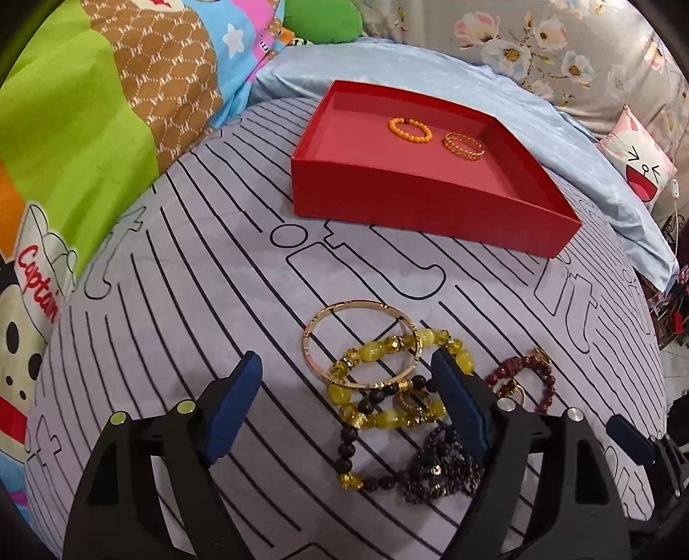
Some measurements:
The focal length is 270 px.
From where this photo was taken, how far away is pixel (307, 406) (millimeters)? ~120 mm
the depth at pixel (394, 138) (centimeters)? ~28.0 cm
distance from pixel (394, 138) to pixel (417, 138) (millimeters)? ~29 mm
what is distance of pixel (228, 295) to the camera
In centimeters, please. ~14.8 cm
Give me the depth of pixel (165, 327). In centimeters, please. ~13.0 cm
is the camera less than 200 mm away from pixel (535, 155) nope
